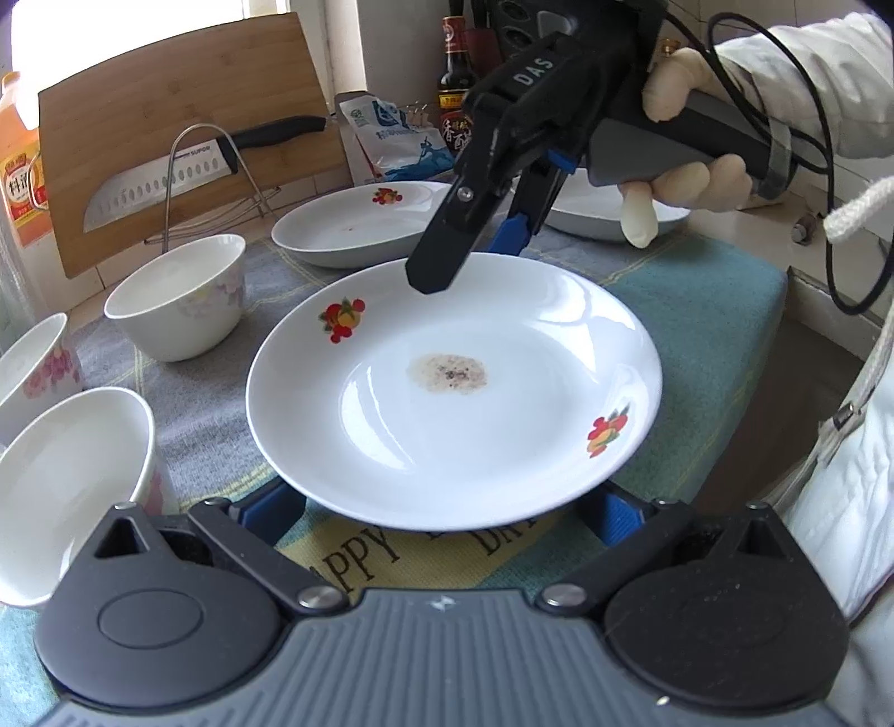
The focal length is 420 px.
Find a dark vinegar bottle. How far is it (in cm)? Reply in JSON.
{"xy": [454, 84], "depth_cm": 48.2}
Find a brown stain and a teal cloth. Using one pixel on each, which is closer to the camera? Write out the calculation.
Brown stain: at (439, 372), depth ≈ 21.0 cm
Teal cloth: at (709, 303), depth ≈ 25.3 cm
Compare the depths: 21.0 < 25.3
Closer: brown stain
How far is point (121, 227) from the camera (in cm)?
32.2
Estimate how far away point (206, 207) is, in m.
0.376
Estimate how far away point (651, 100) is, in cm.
14.3
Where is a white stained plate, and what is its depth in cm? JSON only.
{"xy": [485, 402], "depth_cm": 19.1}
